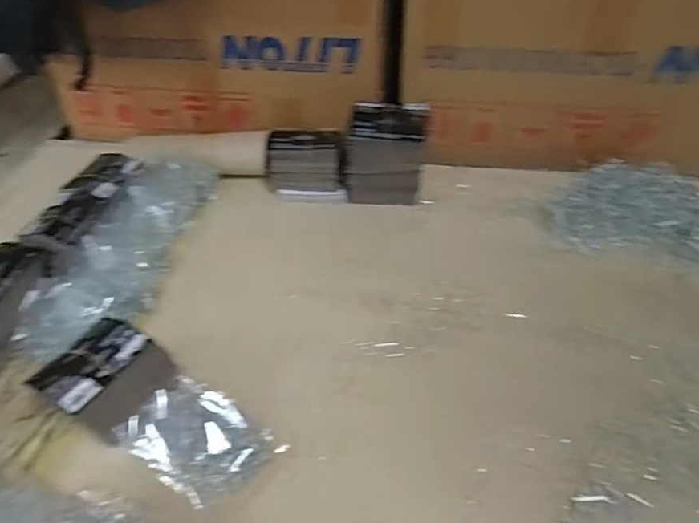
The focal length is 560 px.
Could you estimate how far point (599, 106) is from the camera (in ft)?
2.65

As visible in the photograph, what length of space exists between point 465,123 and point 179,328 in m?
0.52

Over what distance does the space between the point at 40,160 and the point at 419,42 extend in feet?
2.12

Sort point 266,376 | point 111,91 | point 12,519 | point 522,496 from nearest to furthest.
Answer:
point 12,519, point 522,496, point 266,376, point 111,91

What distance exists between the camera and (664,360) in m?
0.60

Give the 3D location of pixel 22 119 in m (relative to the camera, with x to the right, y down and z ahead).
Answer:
(-0.632, -0.274, 1.023)

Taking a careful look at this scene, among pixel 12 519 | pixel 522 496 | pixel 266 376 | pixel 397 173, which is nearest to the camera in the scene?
pixel 12 519

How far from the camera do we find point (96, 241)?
659 mm

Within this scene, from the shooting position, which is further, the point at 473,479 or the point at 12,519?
the point at 473,479

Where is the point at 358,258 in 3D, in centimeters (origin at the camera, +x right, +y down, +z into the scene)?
(1.0, -0.5, 74.1)

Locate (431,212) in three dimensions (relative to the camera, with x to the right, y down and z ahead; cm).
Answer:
(11.6, -7.2, 81.6)

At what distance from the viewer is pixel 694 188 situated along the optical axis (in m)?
0.76

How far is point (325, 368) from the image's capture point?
23.96 inches

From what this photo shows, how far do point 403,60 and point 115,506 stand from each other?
26.73 inches

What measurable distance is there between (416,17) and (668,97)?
35.9 cm

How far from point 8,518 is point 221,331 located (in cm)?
28.6

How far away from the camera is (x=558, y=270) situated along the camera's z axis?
0.72 metres

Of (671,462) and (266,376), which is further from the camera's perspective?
(266,376)

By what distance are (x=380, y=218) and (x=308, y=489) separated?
40.7 cm

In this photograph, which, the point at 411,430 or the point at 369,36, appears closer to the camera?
the point at 411,430

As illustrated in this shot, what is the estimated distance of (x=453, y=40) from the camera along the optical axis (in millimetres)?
778

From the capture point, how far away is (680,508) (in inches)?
19.57

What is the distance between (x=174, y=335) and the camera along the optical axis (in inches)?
25.24
